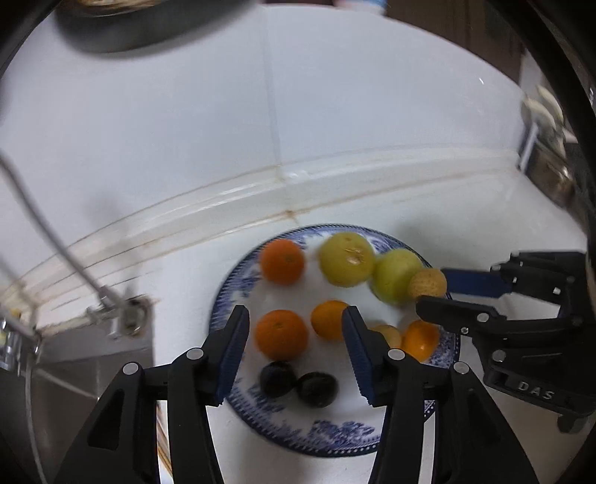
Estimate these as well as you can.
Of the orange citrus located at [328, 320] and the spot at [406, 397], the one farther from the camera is the orange citrus located at [328, 320].
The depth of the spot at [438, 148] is 28.8 cm.
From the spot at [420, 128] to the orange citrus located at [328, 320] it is 29.0 cm.
